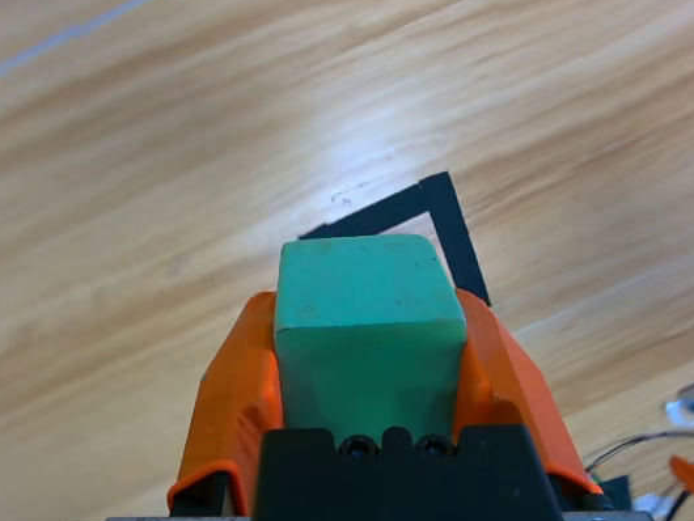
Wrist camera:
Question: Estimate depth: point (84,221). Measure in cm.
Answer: 30.2 cm

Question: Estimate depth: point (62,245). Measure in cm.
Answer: 30.4 cm

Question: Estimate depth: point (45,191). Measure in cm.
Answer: 29.4 cm

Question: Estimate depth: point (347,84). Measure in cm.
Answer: 30.2 cm

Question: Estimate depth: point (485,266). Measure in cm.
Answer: 35.2 cm

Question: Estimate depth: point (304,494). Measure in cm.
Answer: 6.9 cm

